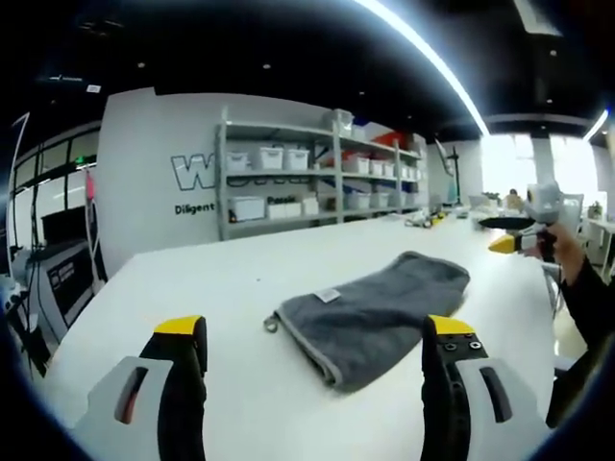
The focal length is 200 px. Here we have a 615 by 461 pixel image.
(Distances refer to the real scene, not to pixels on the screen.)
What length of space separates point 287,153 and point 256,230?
1.112 metres

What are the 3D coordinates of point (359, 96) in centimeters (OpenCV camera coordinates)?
(84.1, -228.5, 288.2)

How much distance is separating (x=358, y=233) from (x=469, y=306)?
0.728 meters

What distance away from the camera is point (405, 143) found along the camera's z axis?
4384 mm

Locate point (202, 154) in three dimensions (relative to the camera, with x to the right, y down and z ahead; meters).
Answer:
(-1.403, -0.979, 2.240)

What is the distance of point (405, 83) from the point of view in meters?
2.380

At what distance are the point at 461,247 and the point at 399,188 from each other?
3215 mm

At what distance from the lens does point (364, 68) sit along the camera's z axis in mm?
2113

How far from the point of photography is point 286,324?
24.9cm

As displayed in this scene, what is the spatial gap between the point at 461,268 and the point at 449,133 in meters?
5.868

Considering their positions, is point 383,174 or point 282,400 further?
point 383,174

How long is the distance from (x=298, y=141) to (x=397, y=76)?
1.916m

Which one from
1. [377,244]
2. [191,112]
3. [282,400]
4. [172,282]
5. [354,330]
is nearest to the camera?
[282,400]

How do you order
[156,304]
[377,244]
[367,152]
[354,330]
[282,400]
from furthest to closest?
[367,152] → [377,244] → [156,304] → [354,330] → [282,400]

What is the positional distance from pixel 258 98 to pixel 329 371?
329.9 cm

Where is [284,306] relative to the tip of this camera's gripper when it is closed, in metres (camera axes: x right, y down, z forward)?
(-0.036, 0.064, 0.163)

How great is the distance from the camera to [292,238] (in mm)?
934

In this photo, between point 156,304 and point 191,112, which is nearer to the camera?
point 156,304

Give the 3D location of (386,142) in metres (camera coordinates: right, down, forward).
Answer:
(1.760, -2.021, 4.187)

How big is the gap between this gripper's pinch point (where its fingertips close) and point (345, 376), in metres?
0.105

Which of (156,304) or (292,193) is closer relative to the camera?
(156,304)

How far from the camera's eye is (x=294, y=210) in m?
2.695

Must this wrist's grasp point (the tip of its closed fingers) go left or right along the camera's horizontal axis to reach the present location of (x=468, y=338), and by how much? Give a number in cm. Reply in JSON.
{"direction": "right", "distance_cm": 8.0}

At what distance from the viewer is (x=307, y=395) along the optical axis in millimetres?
154

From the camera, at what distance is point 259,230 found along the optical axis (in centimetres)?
271.7

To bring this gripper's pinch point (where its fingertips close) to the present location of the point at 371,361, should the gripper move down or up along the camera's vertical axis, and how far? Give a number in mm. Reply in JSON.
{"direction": "down", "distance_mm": 87}

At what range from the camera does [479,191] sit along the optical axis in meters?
3.988
